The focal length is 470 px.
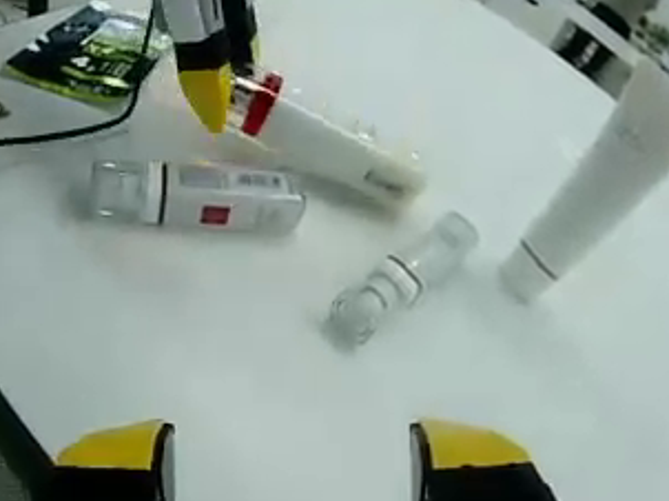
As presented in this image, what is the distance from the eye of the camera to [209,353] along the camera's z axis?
21.2 centimetres

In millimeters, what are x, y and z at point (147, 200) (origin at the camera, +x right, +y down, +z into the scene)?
(-98, -26, 230)

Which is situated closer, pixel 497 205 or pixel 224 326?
pixel 224 326

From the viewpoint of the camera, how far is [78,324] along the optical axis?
0.633 feet

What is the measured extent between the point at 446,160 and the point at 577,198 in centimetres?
16.1

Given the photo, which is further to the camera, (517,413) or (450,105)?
(450,105)

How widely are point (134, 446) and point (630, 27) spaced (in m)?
4.333

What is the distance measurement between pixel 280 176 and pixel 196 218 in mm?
55

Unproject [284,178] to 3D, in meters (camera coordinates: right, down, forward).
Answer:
(-0.029, -0.042, 0.269)

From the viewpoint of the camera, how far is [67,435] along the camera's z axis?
6.31 inches

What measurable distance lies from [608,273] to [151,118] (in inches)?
16.65

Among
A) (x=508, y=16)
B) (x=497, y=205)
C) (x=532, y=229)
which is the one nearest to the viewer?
(x=532, y=229)

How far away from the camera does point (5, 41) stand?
0.297m

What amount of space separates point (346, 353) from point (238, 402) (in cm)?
6.5

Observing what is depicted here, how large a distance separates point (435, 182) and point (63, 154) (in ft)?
0.921

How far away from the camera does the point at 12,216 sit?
0.211 metres

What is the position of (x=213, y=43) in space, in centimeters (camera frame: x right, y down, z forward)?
(-6.4, -11.2, 22.9)

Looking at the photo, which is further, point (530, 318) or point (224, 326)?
point (530, 318)

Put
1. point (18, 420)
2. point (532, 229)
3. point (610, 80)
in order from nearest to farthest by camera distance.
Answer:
point (18, 420), point (532, 229), point (610, 80)

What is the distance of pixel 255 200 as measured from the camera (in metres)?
0.253

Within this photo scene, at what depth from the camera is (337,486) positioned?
0.194m

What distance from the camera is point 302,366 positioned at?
0.746 ft

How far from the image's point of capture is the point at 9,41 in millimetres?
298
